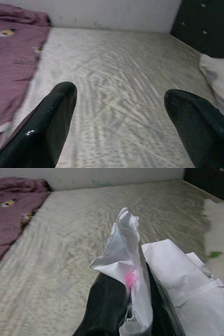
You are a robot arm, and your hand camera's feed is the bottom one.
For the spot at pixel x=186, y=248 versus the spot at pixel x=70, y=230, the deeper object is the spot at pixel x=70, y=230.
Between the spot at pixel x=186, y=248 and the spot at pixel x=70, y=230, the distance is 22 inches.
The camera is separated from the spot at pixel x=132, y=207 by 36 inches.
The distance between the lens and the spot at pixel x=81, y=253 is 24 inches.
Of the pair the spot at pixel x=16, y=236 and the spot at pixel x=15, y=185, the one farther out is the spot at pixel x=15, y=185.
